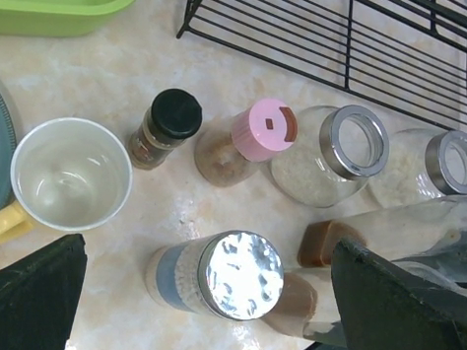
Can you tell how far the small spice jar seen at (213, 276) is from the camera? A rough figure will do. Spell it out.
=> Twenty-six centimetres
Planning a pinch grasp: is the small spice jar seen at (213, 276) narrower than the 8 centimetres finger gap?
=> Yes
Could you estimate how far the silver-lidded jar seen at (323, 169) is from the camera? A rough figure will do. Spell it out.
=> Thirty-nine centimetres
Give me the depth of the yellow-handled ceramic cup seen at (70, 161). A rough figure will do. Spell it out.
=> Thirty-six centimetres
